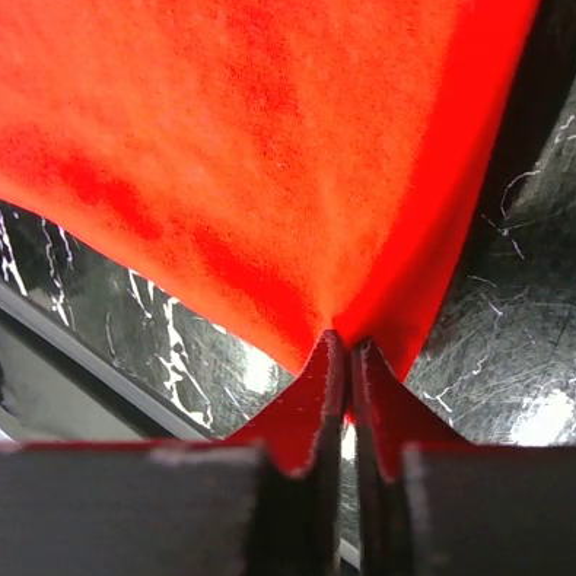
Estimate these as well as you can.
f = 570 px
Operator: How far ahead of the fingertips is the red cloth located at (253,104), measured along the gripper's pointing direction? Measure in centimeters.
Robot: Close to 5.0 centimeters.
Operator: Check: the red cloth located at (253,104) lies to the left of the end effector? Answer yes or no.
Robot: yes
